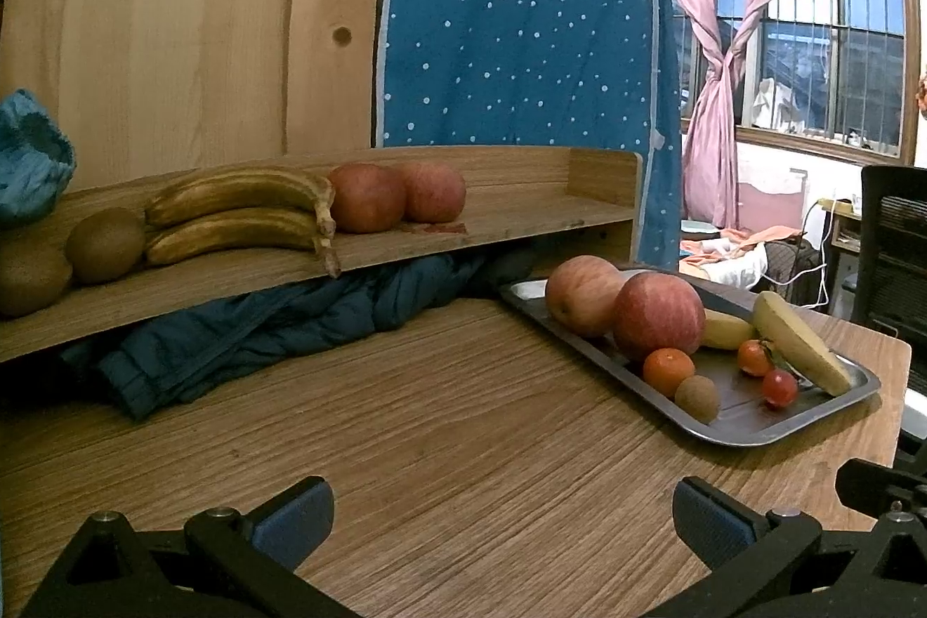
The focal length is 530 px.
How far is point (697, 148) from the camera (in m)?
2.50
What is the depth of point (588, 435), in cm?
28.5
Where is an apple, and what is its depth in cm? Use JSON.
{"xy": [581, 291], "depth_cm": 37.6}
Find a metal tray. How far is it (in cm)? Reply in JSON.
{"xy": [741, 392], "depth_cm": 33.5}
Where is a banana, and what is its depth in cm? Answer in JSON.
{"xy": [222, 189], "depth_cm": 34.2}
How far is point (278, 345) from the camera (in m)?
0.34
